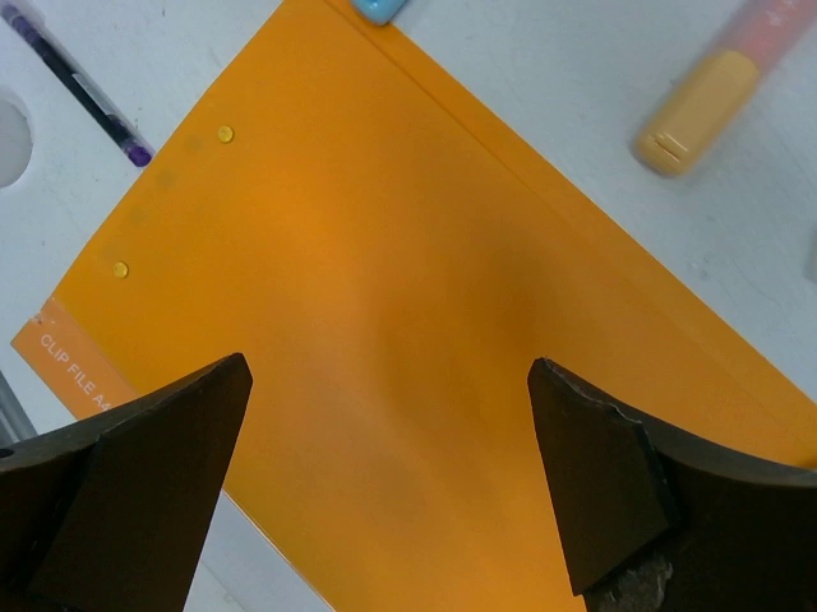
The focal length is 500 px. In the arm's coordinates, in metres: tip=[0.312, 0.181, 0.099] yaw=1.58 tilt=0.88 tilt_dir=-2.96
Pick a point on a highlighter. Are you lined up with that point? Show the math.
Highlighter: pixel (767, 26)
Where the gripper would land if lowered vertically: (428, 346)
Offset right in the image: about 0.127 m
Offset up in the image: about 0.123 m
Image right, in the arm's axes = (cos(yaw), sin(yaw)) = (cos(1.58), sin(1.58)) = (-0.009, 1.000)
Image up, in the arm's axes = (-sin(yaw), cos(yaw)) = (-1.000, -0.009)
Move = offset right * image right + offset up * image up = 0.127 * (-0.009, 1.000) + 0.123 * (-1.000, -0.009) = (-0.124, 0.126) m
Target = tip + move = (0.312, 0.181) + (-0.124, 0.126) = (0.188, 0.307) m
Length of the move = sqrt((-0.124)^2 + 0.126^2) = 0.177 m
Lined up (within 0.02 m)? 0.177 >= 0.02, so no
